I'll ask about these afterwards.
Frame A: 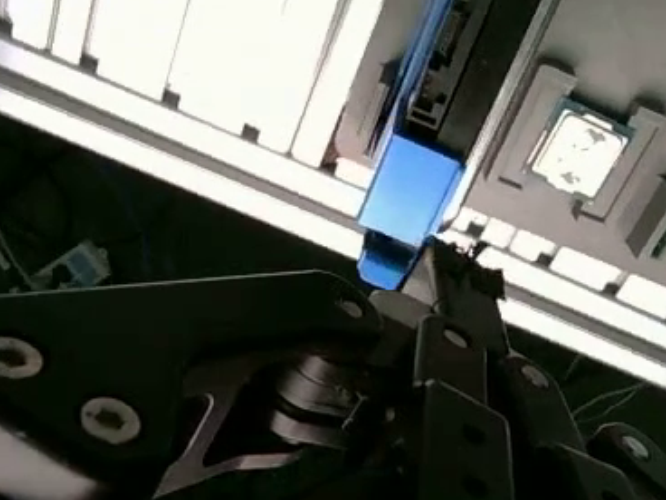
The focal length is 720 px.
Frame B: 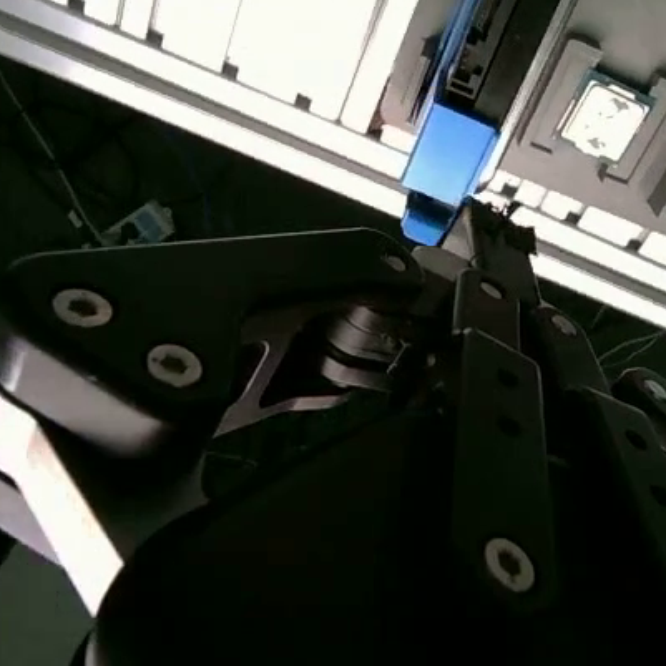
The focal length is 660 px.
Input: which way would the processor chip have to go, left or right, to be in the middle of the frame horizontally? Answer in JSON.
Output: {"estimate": "left"}
